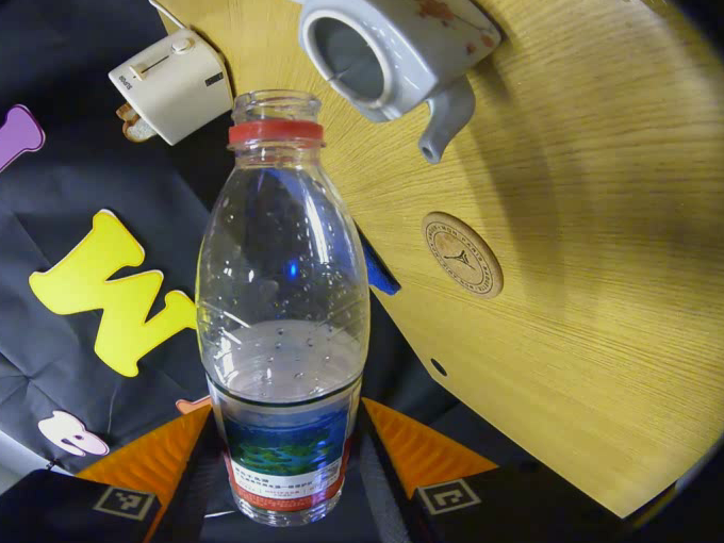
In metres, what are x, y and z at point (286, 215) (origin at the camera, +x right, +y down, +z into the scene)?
(-0.020, -0.017, 0.089)

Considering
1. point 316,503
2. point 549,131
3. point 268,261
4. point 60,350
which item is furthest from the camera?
point 60,350

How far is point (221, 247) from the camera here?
88 mm

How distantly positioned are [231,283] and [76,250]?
69.8 centimetres

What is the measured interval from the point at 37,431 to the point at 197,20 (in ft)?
4.146

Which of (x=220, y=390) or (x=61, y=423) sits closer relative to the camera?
(x=220, y=390)

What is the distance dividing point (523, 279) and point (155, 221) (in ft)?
2.042

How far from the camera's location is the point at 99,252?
0.539 meters

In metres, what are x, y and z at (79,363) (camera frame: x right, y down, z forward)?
(-0.661, 0.263, 0.579)

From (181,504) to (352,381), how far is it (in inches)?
2.65

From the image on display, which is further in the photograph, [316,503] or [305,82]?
[305,82]

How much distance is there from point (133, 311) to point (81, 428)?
50.1 cm

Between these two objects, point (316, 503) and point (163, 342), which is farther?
point (163, 342)

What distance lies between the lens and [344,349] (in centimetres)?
9.9

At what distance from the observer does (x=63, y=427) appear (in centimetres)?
59.1

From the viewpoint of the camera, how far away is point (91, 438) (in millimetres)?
624

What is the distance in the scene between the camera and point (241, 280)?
0.283 ft

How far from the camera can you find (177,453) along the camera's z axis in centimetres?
8.2

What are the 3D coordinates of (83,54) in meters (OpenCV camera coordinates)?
(-0.538, -0.528, 0.383)

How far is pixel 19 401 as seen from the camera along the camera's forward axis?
0.528 meters

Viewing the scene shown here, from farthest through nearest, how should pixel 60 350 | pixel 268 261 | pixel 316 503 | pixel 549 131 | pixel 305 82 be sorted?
pixel 60 350, pixel 305 82, pixel 549 131, pixel 316 503, pixel 268 261

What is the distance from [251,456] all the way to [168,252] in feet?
2.002

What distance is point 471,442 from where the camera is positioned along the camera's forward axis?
30.73 inches
